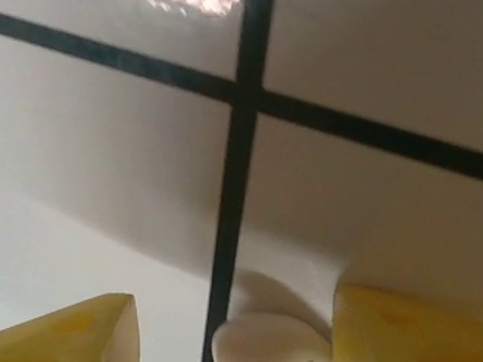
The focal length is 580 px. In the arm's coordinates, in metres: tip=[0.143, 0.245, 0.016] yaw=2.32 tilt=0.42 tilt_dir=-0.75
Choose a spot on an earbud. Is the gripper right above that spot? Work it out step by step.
Earbud: pixel (261, 350)
Going straight down, the gripper lands at: (249, 290)
Gap right in the image ≈ 0.005 m
Gap up in the image ≈ -0.006 m
Image right, in the arm's axes = (cos(yaw), sin(yaw)) = (cos(2.32), sin(2.32)) = (-0.681, 0.732)
Image up, in the arm's axes = (-sin(yaw), cos(yaw)) = (-0.732, -0.681)
Move = gap right × image right + gap up × image up = 0.005 × (-0.681, 0.732) + (-0.006) × (-0.732, -0.681) = (0.001, 0.008) m
New position = tip + move = (0.143, 0.245) + (0.001, 0.008) = (0.144, 0.253) m
Length of the move = √(0.001² + 0.008²) = 0.008 m
Lined up (within 0.02 m)? 0.008 < 0.02, so yes
